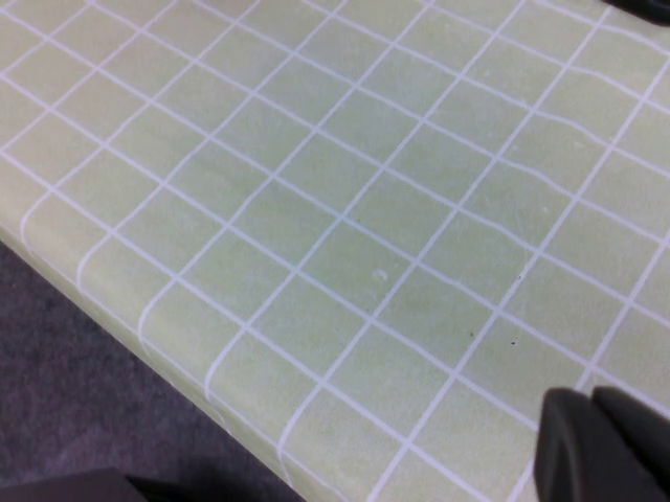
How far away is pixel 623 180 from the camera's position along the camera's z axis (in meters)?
0.339

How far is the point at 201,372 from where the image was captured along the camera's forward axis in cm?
30.8

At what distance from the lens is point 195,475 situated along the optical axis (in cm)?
101.4

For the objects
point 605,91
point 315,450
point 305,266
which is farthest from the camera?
point 605,91

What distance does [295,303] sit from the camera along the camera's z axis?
319mm

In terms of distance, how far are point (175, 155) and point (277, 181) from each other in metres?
0.064

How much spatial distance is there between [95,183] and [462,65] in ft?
0.739

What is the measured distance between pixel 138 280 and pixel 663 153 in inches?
11.31

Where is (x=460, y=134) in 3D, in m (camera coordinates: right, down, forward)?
(0.072, -0.074, 0.360)

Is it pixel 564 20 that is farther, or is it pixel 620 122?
pixel 564 20

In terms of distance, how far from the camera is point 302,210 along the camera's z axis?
343 millimetres

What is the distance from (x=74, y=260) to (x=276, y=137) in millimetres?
130

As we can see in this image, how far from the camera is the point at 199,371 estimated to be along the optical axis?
309mm

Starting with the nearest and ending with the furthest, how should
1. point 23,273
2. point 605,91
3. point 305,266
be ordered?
point 305,266 < point 605,91 < point 23,273

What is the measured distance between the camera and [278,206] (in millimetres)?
346

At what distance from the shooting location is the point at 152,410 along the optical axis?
1067 millimetres

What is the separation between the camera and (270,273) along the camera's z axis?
327 mm

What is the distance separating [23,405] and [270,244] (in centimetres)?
93.6

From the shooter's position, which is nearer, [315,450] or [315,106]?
[315,450]

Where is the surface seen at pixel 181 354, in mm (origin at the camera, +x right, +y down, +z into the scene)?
(-74, 44, 314)

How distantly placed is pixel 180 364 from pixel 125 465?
0.808 meters

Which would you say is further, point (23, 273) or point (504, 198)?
point (23, 273)

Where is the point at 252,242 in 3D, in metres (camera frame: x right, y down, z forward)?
(-0.042, -0.012, 0.337)
